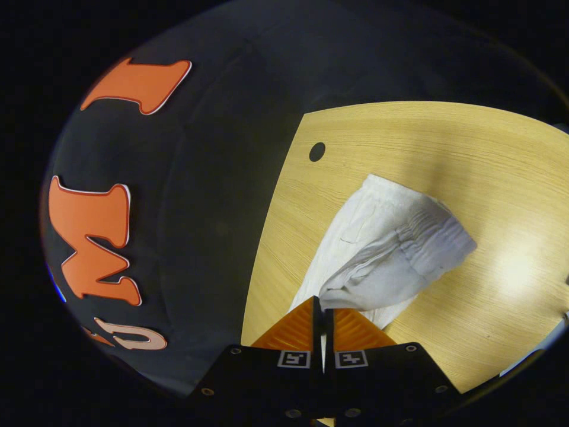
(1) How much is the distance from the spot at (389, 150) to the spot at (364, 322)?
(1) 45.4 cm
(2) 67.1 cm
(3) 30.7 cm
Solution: 3
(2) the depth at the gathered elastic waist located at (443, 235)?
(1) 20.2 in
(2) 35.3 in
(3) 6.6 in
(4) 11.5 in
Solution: 3
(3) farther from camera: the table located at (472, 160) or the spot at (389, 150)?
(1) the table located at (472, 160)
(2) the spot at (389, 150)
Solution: 2
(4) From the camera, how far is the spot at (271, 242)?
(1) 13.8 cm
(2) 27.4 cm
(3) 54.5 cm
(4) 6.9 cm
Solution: 3
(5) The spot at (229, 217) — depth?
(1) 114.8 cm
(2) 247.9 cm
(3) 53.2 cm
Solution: 3
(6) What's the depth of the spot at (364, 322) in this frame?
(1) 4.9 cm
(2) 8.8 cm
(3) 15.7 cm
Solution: 2
